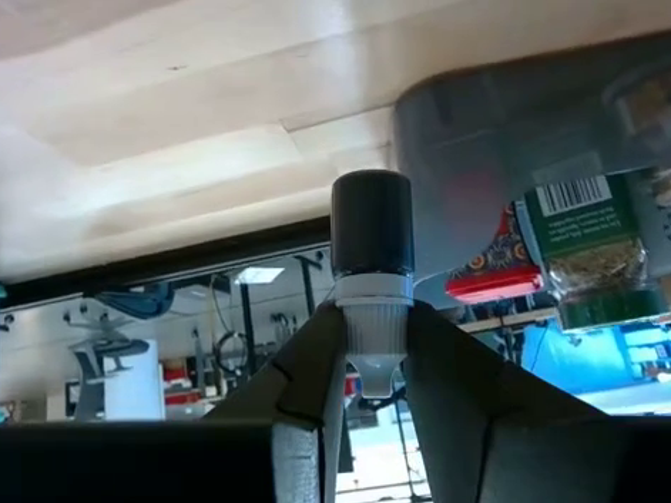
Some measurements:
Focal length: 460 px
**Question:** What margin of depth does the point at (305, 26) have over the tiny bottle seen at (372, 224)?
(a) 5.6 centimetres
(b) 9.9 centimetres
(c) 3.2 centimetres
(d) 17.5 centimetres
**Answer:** a

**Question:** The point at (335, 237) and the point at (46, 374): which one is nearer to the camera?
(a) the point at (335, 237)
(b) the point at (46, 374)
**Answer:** a

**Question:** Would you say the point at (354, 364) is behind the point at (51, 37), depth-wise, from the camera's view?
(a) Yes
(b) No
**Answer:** b

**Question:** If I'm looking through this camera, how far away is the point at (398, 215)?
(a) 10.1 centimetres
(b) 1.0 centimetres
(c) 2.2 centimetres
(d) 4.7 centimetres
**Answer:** a

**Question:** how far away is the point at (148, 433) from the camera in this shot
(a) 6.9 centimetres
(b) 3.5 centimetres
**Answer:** b

